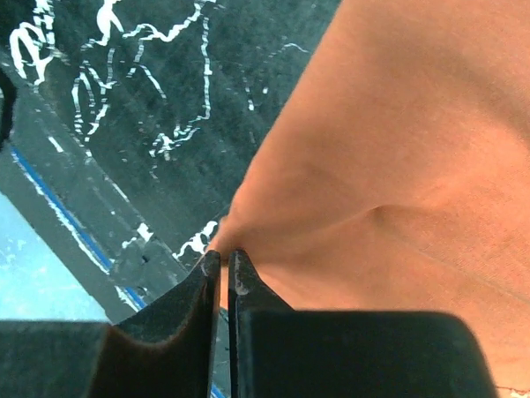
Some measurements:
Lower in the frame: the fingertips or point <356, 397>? point <356, 397>
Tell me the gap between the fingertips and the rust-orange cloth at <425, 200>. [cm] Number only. 7.5
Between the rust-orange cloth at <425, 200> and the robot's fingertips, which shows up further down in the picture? the robot's fingertips
